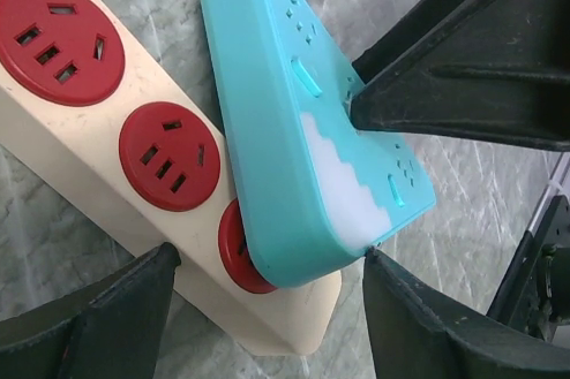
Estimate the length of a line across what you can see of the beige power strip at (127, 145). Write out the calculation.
Physical size ≈ 5.2 cm
Endpoints: (68, 199), (184, 94)
Size in pixels = sqrt((184 - 68)^2 + (199 - 94)^2) = 156 px
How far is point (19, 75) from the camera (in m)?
0.117
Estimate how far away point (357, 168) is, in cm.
16.4
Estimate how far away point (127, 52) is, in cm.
14.3
